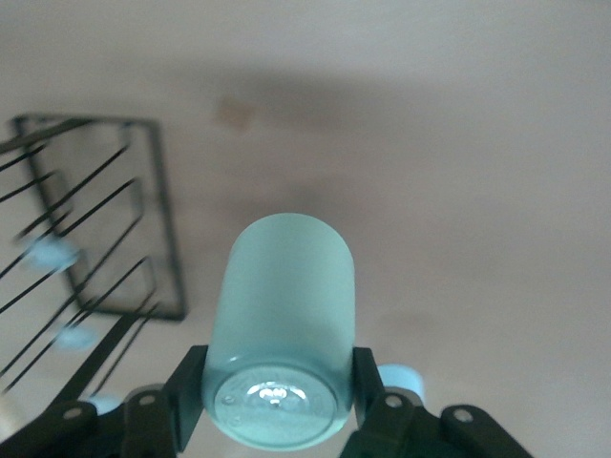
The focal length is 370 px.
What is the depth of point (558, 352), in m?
0.404
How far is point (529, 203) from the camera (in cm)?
32.7
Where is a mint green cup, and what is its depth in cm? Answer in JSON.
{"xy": [279, 360], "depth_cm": 11.9}
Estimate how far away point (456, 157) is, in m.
0.314
